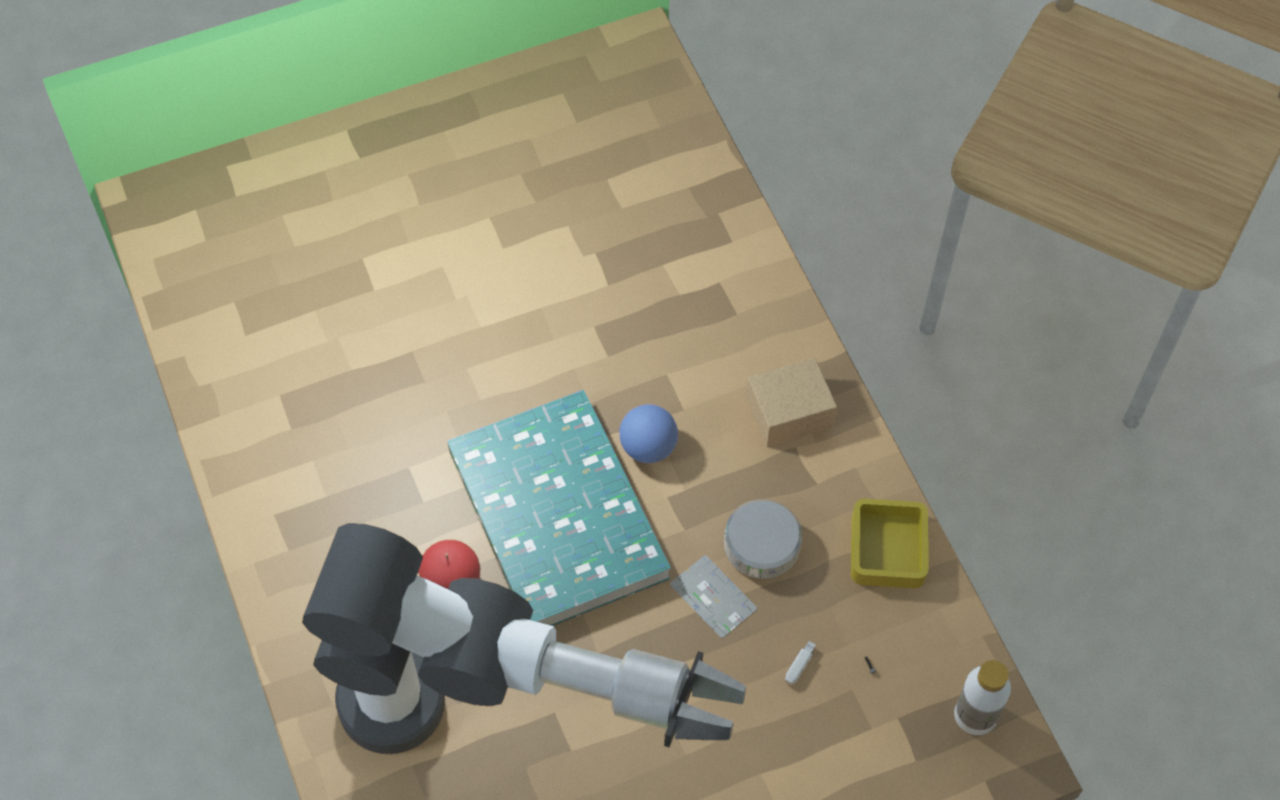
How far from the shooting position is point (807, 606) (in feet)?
7.065

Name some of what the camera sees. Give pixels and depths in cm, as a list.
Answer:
- card (713, 596): 215.8 cm
- book (558, 509): 217.8 cm

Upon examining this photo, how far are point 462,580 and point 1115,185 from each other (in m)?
1.526

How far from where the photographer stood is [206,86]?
7.742 feet

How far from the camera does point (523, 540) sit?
2159mm

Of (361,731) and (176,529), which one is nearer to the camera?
(361,731)

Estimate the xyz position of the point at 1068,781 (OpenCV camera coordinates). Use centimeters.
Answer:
(44.9, 40.0, 205.7)

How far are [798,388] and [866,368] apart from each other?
45.85 inches

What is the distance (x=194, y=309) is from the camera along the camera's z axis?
2338 mm

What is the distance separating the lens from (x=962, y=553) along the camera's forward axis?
126.25 inches

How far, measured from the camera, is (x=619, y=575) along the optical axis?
7.016ft

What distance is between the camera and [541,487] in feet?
7.188

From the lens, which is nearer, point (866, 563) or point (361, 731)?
point (361, 731)

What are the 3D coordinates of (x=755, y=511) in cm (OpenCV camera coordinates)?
(12.8, 12.3, 217.1)

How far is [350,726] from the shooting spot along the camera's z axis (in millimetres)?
2046

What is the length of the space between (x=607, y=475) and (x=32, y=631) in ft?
4.424

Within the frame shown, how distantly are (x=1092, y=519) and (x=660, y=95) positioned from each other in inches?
46.70

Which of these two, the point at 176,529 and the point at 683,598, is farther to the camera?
the point at 176,529
